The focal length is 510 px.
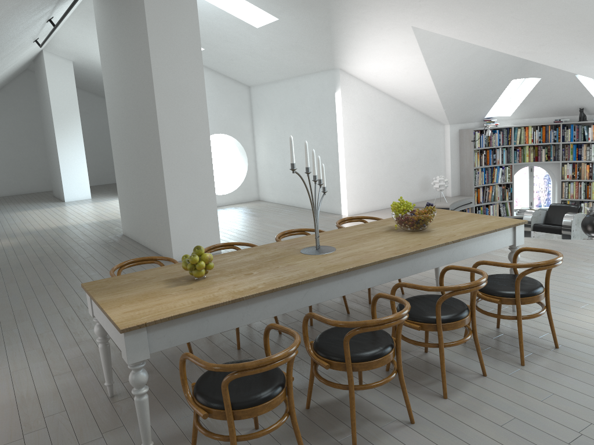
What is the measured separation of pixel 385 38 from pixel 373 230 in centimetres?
393

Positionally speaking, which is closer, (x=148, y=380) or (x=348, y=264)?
(x=348, y=264)

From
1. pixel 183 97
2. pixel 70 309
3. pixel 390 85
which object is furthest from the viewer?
pixel 390 85

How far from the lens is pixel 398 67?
8138 mm

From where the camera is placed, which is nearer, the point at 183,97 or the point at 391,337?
the point at 391,337

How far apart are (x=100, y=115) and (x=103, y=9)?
1127 cm

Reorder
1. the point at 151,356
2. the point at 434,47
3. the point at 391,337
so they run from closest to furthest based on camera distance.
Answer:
the point at 391,337 < the point at 151,356 < the point at 434,47

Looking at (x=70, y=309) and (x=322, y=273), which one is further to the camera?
(x=70, y=309)

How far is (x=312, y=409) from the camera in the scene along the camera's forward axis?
3.16 meters

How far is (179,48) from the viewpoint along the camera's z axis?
22.0 feet

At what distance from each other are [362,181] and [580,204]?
4.62 meters

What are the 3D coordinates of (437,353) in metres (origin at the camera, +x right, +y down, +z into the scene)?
(1.03, 1.08, 3.77)

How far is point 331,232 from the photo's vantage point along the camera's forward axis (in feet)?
14.3

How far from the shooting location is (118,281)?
11.0 feet

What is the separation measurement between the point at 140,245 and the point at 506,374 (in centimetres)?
614

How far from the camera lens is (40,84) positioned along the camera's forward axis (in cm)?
1498

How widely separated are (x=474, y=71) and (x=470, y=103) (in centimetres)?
127

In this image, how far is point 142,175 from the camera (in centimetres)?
759

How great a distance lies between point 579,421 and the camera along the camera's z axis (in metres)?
2.85

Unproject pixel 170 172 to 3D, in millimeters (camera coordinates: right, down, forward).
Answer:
(-1667, -459, 6795)

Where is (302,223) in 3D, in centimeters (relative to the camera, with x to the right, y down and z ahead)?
(10, 28, 896)

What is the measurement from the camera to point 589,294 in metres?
4.70

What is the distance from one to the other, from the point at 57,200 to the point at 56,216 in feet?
11.5
